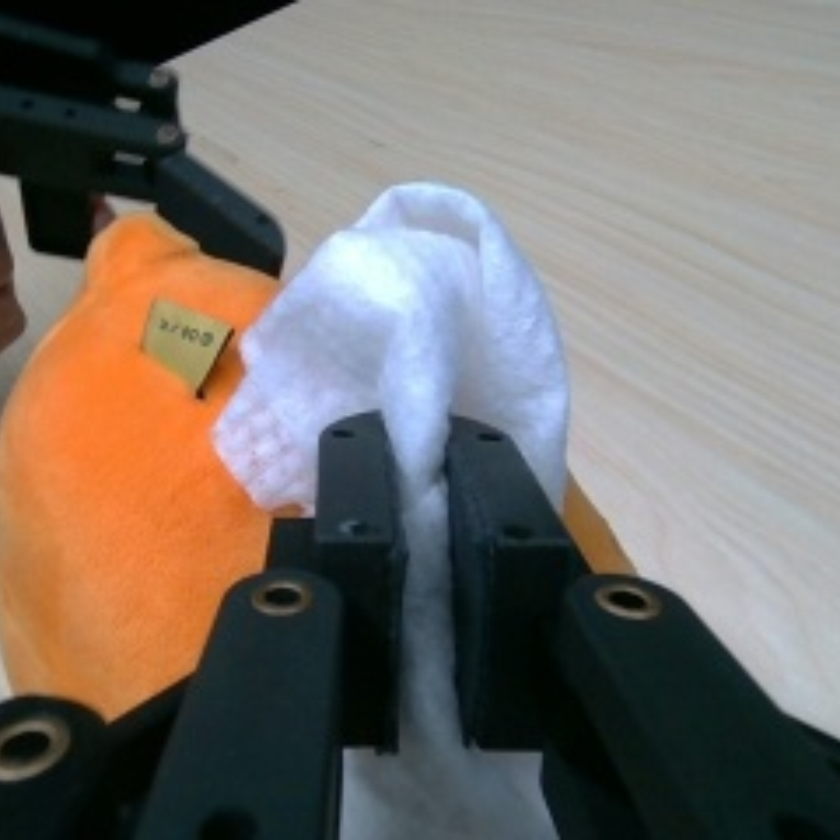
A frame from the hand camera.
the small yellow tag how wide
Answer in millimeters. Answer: roughly 10 millimeters
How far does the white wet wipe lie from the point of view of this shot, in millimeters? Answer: roughly 99 millimeters
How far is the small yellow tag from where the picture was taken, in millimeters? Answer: roughly 125 millimeters
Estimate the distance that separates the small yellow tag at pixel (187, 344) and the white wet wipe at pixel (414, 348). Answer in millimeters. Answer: roughly 43 millimeters
